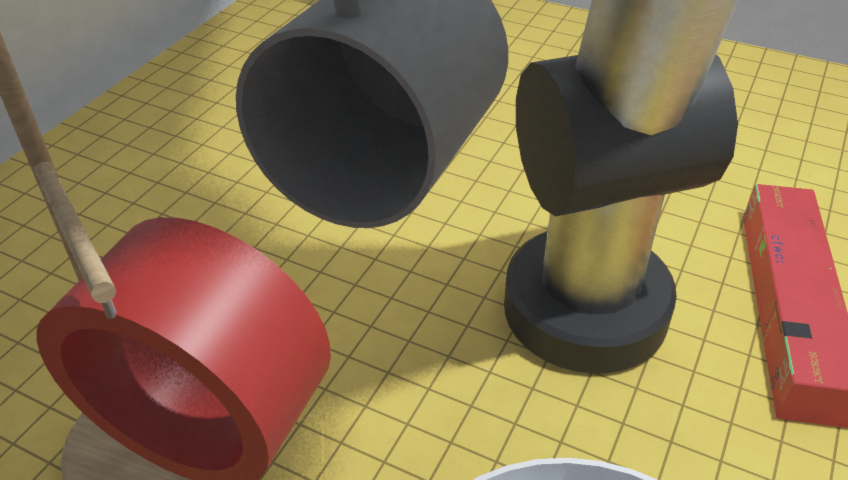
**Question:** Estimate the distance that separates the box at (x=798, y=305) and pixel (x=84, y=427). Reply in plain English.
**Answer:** I'd say 46.1 centimeters.

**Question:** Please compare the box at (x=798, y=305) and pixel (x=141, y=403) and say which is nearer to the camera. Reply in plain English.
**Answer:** pixel (x=141, y=403)

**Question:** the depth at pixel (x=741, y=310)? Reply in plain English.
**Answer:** Roughly 58.2 centimeters from the viewpoint.

